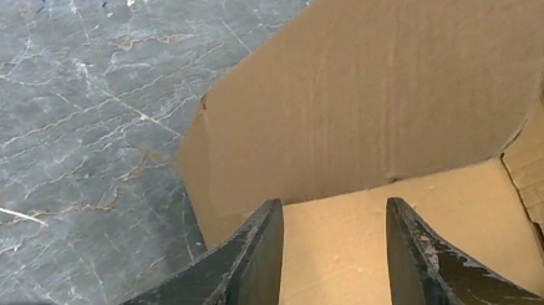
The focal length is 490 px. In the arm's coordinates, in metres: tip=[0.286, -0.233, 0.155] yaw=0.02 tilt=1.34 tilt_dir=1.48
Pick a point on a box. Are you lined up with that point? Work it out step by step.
Box: pixel (321, 132)
Going straight down, the gripper lands at: (328, 210)
Offset right in the picture ≈ -0.009 m
Offset up in the picture ≈ 0.019 m
Picture right, in the arm's axes = (cos(yaw), sin(yaw)) = (cos(0.02), sin(0.02)) = (1.000, 0.020)
Picture up, in the arm's axes = (-sin(yaw), cos(yaw)) = (-0.020, 1.000)
Move = offset right × picture right + offset up × picture up = -0.009 × (1.000, 0.020) + 0.019 × (-0.020, 1.000) = (-0.009, 0.019) m
Goal = tip + move = (0.286, -0.233) + (-0.009, 0.019) = (0.277, -0.214) m
Length of the move = √((-0.009)² + 0.019²) = 0.021 m
Lined up (within 0.02 m)? 0.021 ≥ 0.02, so no
